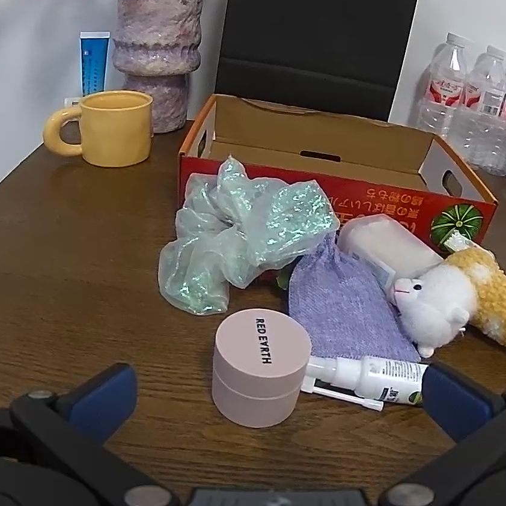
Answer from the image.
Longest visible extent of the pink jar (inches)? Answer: Somewhere around 2.8in.
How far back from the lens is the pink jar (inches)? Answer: Maybe 9.3in.
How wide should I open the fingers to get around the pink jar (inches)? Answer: Close to 2.0in.
